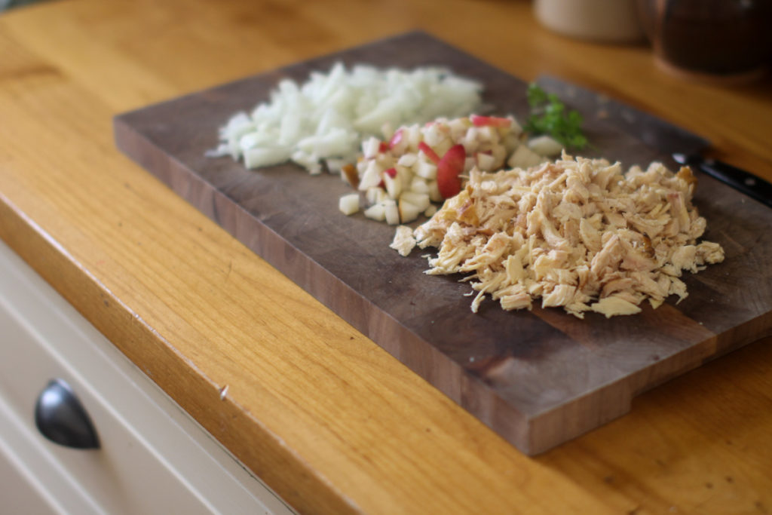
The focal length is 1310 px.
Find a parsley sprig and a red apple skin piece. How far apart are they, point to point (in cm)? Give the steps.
Parsley sprig: at (553, 118), depth: about 90.0 cm
Red apple skin piece: at (451, 171), depth: about 83.2 cm
Offset across the image: about 8.4 cm
Depth offset = 90.0 - 83.2 = 6.8 cm
Distance = sqrt(offset across the image^2 + depth offset^2) = sqrt(8.4^2 + 6.8^2) = 10.8 cm
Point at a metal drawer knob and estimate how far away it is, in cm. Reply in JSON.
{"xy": [64, 418], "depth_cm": 83.7}
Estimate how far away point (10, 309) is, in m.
0.901
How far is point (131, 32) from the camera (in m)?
1.139
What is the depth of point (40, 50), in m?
1.099
